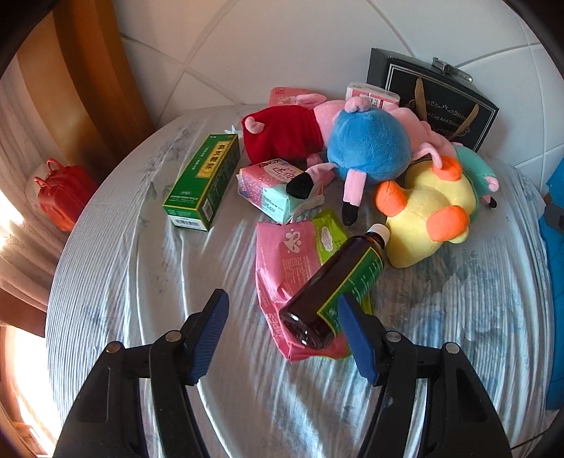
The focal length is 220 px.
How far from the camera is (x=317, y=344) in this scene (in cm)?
14.8

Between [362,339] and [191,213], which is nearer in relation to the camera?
[362,339]

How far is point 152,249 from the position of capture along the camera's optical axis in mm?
269

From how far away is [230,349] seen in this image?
7.99 inches

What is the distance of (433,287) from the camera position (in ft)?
0.725

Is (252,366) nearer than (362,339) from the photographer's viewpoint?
No

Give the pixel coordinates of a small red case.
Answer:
(63, 194)

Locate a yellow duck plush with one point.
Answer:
[427,215]

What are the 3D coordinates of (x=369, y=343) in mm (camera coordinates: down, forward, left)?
(42, 74, -35)

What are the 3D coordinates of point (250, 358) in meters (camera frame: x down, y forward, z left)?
(0.124, 0.198, 0.031)

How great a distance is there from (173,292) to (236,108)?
44.7 centimetres

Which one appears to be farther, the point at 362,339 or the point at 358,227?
the point at 358,227

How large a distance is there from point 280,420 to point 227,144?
14.68 inches

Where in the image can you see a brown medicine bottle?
(335, 282)

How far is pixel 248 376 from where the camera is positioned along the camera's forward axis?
188 millimetres

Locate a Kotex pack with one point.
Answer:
[271, 188]

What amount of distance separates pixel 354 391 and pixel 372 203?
24.4 centimetres

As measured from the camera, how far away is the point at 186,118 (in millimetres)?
462

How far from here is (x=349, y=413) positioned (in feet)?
0.523

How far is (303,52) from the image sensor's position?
0.352 meters

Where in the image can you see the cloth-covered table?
[140,282]

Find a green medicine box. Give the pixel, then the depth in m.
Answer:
[204, 179], 0.271 m

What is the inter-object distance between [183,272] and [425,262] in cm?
31.1
